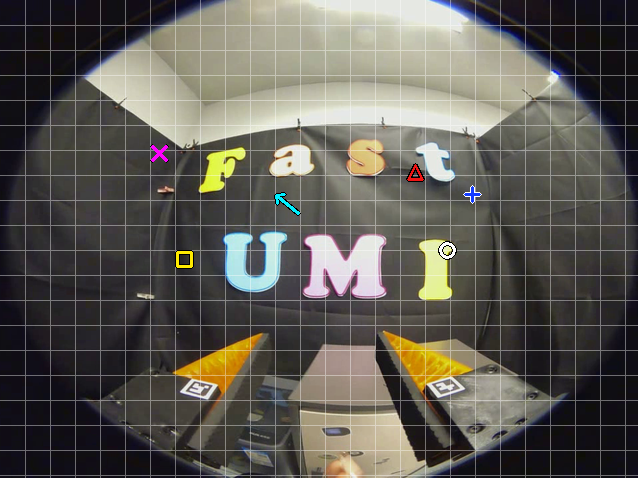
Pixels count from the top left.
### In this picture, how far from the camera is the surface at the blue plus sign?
approximately 88.7 cm

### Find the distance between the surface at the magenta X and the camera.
approximately 104.7 cm

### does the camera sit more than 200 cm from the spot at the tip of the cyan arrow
no

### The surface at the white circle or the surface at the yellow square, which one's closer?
the surface at the white circle

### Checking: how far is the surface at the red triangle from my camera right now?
approximately 96.0 cm

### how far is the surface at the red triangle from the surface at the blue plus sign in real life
approximately 33.2 cm

